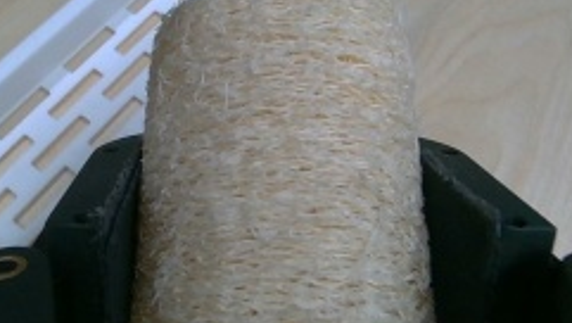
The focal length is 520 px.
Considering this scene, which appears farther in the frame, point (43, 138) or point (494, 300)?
point (43, 138)

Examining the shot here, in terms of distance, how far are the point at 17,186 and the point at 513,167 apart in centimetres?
15.6

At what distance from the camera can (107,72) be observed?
16.8cm

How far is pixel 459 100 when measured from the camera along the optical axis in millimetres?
182

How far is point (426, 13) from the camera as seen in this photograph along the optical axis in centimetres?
19.7

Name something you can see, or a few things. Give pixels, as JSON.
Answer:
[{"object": "loofah roll", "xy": [278, 167]}]

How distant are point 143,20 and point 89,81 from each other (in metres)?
0.031

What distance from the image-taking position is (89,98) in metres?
0.163

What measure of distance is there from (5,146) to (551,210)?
171mm

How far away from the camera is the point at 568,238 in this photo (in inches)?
6.53

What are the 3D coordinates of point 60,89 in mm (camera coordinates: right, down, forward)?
(-75, -24, 163)

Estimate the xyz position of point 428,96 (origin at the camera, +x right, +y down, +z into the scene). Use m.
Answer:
(0.048, -0.022, 0.181)

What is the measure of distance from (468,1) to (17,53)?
16.3cm

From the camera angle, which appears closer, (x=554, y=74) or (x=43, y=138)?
(x=43, y=138)

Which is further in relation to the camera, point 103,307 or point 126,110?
point 126,110

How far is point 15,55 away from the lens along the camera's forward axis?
0.152m

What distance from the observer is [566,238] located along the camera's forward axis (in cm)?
16.6

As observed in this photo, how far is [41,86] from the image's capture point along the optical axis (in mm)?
163
